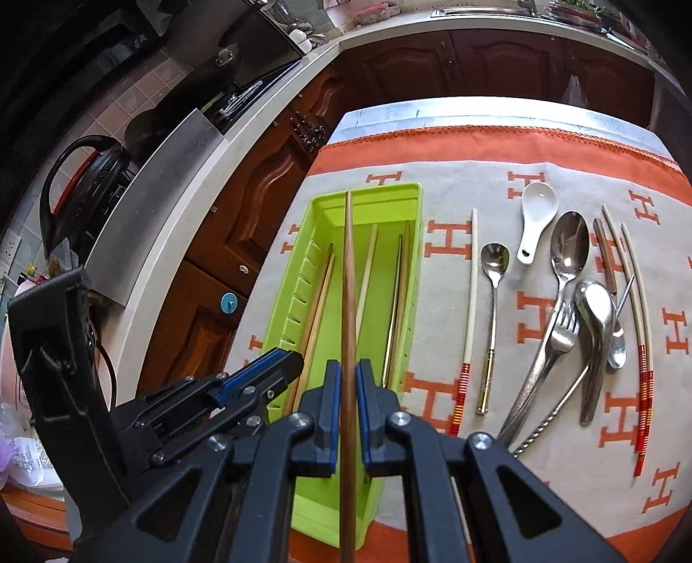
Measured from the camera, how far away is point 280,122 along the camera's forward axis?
459 millimetres

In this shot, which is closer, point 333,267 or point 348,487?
point 348,487

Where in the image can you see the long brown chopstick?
[347, 277]

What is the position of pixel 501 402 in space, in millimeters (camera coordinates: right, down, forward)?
(113, 77, 160)

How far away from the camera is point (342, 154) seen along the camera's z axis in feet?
1.179

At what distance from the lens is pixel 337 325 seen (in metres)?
0.243

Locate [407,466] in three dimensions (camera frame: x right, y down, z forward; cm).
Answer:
(1.7, 4.8, 6.3)

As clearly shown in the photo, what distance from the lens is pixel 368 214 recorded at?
0.265m

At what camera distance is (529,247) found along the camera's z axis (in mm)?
171

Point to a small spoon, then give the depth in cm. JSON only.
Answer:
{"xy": [493, 277], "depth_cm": 19.9}

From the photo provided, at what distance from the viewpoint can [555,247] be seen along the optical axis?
17.2 cm

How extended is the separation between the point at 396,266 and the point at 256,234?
33.2cm

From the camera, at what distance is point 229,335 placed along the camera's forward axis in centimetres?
44.6

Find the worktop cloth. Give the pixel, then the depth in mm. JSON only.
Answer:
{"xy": [488, 182], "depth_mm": 238}

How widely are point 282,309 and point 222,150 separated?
1.058 ft

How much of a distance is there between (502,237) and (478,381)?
0.131m

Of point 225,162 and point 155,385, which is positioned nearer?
point 155,385

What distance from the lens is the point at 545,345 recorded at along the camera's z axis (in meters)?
0.159

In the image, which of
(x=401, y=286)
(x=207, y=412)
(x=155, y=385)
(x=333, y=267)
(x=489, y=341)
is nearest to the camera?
(x=207, y=412)

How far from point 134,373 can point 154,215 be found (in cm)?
23.8
